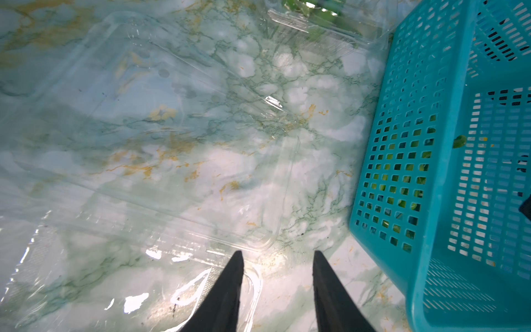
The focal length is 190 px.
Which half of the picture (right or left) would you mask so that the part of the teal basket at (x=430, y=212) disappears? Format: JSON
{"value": "right"}
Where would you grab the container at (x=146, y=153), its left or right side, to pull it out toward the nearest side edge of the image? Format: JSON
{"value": "left"}
